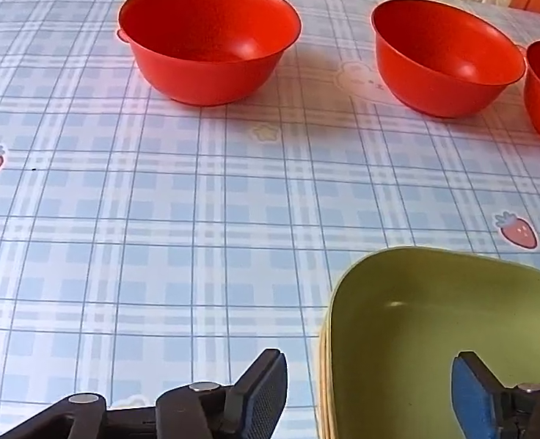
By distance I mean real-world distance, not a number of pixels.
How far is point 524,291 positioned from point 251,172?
15.9 cm

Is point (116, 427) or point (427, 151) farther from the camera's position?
point (427, 151)

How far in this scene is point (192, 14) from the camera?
0.35 meters

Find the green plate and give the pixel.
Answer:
(441, 365)

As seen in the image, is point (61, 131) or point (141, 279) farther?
point (61, 131)

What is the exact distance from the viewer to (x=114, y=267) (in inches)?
9.77

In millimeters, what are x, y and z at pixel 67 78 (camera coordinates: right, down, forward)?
(-136, -91, 337)

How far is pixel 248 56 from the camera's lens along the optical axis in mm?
359

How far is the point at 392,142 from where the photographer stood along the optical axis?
13.19 inches

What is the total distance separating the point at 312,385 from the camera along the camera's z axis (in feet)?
0.71

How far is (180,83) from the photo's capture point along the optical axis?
0.30 metres

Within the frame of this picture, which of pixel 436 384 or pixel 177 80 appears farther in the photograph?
pixel 177 80

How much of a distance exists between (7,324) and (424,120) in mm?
281

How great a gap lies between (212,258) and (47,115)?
0.14 m

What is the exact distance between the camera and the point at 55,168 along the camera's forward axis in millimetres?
284

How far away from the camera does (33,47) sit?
35.7cm

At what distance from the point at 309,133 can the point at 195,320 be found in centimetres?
14.5

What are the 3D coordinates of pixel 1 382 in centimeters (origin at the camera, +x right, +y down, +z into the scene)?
(-11.4, 6.5, 20.3)
